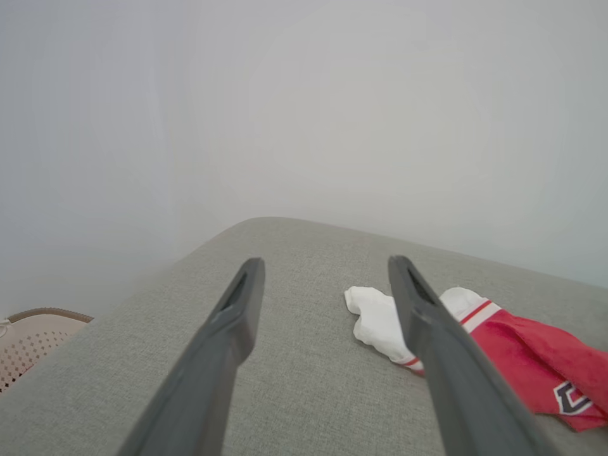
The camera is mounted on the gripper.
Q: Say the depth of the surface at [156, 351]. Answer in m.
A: 0.286 meters or so.
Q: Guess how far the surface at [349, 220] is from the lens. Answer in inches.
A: The depth is 27.6 inches.
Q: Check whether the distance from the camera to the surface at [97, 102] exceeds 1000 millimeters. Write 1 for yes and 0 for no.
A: 0
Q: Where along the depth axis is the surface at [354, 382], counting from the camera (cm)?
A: Approximately 25.3 centimeters.
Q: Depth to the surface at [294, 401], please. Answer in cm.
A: The camera is 23.9 centimeters from the surface at [294, 401].
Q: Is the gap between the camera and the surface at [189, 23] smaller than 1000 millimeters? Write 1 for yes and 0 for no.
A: 1
